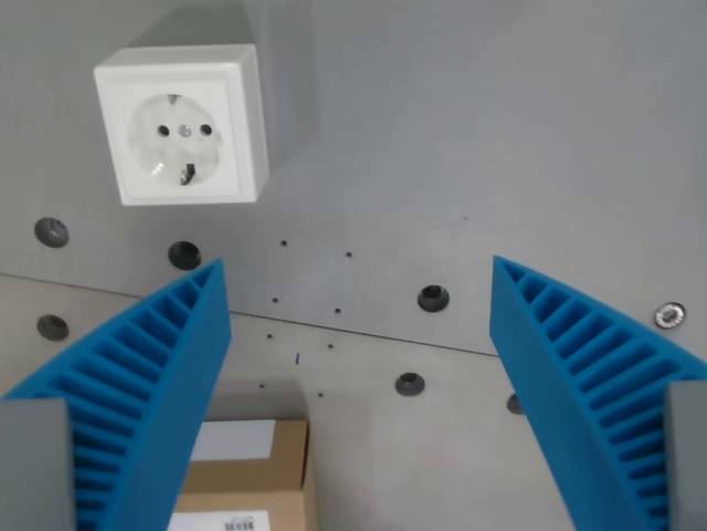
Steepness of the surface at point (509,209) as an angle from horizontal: 0°
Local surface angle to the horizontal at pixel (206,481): 88°
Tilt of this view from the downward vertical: 27°
